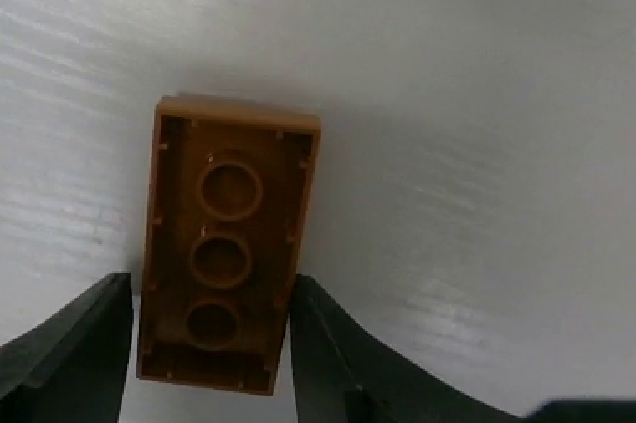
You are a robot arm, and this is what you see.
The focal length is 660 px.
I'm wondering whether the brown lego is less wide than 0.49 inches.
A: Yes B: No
B

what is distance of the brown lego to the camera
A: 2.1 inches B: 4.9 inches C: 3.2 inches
B

